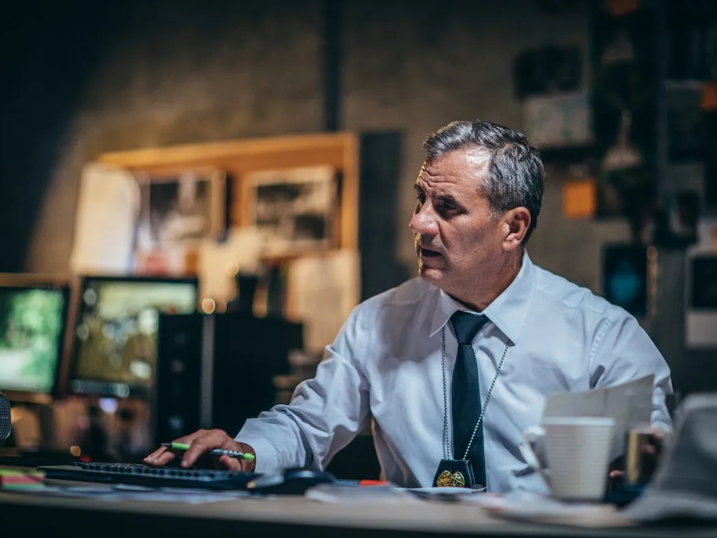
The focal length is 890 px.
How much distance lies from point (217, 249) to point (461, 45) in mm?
1280

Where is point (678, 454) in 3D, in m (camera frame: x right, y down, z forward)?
(0.36, 0.21, 0.98)

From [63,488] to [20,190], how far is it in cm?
339

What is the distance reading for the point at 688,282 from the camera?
285 centimetres

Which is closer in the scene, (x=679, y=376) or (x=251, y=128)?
(x=679, y=376)

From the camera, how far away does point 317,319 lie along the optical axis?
3.41 m

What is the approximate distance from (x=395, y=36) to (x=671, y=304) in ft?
4.74

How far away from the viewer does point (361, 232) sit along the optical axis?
11.1 ft

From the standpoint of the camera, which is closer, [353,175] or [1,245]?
[353,175]

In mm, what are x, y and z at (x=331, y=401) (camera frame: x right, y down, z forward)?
(-58, 285, 1909)

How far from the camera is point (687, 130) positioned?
2.88 metres

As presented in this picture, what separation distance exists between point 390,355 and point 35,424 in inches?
72.4

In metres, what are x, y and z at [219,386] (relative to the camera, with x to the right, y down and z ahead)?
(-0.43, 0.36, 2.74)

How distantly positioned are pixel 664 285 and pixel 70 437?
2.15 meters

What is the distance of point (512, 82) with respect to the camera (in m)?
3.17

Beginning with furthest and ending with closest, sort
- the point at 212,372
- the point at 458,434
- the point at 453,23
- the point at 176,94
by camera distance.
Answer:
the point at 176,94, the point at 453,23, the point at 212,372, the point at 458,434

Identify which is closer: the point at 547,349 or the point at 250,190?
the point at 547,349

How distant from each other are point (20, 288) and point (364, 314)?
1.62 meters

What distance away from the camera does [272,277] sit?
11.5 feet

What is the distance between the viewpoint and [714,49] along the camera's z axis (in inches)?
112

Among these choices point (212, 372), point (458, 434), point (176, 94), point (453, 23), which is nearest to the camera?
point (458, 434)

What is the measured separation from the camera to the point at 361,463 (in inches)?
97.7

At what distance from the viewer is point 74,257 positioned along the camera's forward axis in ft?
13.1
